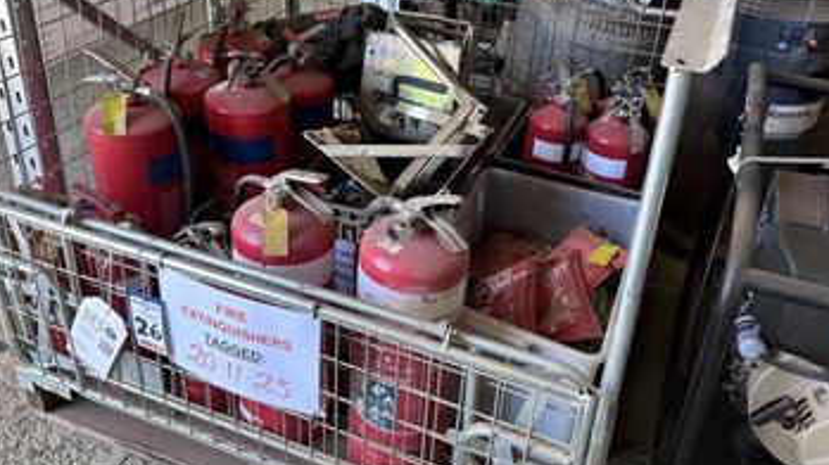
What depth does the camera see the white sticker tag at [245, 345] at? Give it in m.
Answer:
~1.60 meters
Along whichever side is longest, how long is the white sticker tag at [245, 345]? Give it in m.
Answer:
~0.28 meters
